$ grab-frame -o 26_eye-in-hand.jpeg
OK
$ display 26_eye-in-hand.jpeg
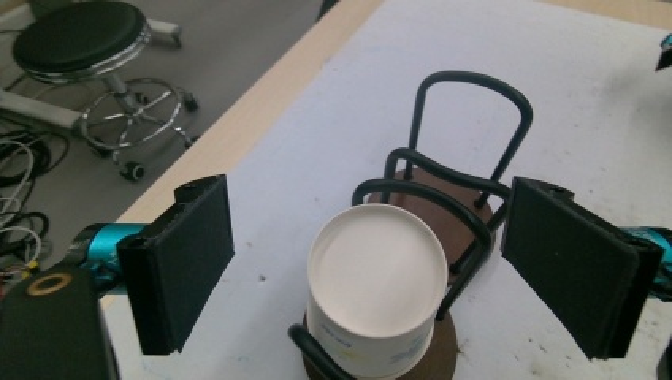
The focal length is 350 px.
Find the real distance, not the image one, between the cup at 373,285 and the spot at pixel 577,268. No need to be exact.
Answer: About 7 centimeters, straight-line.
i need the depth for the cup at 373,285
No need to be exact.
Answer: The depth is 13 centimeters.
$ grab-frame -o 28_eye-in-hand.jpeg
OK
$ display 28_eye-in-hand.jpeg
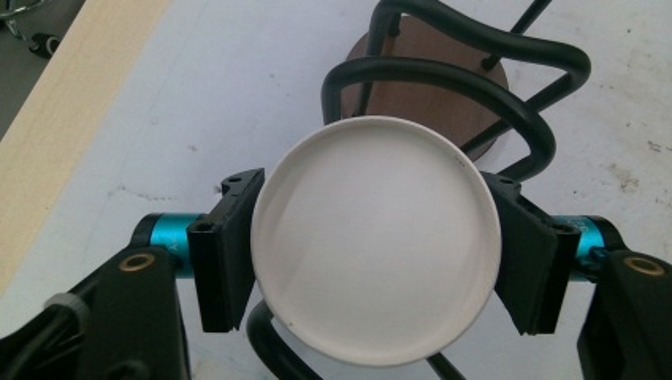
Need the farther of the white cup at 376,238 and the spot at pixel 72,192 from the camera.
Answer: It would be the spot at pixel 72,192.
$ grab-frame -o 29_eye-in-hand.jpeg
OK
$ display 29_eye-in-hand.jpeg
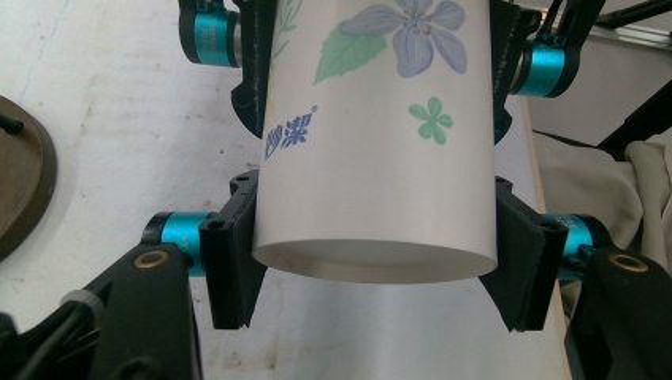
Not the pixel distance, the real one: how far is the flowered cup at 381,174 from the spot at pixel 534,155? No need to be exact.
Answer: About 20 centimeters.
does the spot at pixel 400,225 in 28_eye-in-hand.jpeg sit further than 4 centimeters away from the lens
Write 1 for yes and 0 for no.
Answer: 1
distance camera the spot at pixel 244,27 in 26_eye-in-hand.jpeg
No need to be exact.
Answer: Close to 154 centimeters.
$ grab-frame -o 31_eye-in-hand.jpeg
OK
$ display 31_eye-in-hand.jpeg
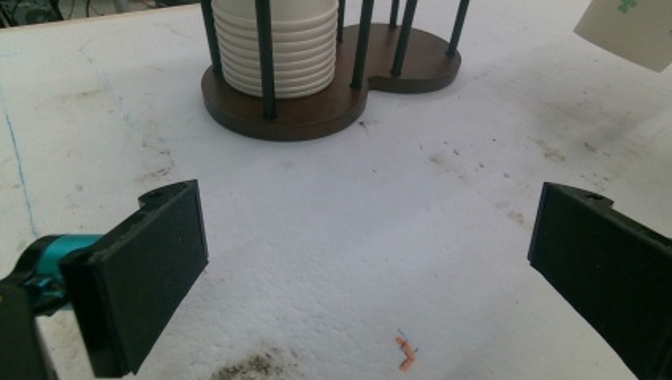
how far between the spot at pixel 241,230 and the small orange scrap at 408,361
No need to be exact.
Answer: Best guess: 8 centimeters.
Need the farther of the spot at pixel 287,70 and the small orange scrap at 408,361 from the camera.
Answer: The spot at pixel 287,70 lies farther out.
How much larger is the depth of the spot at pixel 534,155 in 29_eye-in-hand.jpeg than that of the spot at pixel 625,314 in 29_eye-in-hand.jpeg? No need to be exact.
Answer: Around 16 centimeters deeper.
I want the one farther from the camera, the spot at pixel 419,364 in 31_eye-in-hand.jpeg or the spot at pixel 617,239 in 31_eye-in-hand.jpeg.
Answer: I'd go with the spot at pixel 419,364 in 31_eye-in-hand.jpeg.
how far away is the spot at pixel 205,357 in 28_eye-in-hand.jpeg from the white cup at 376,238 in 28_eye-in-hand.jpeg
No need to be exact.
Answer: I get 18 centimeters.
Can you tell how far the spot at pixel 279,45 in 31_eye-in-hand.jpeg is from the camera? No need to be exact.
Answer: Its depth is about 18 centimeters.
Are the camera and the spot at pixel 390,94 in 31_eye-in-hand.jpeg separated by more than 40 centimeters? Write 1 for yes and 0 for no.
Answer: 0
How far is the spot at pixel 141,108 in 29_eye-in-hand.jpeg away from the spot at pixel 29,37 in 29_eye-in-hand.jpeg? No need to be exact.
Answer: Just about 9 centimeters.
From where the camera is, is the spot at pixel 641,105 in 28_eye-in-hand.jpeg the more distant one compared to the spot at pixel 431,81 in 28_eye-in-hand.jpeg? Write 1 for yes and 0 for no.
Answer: 1
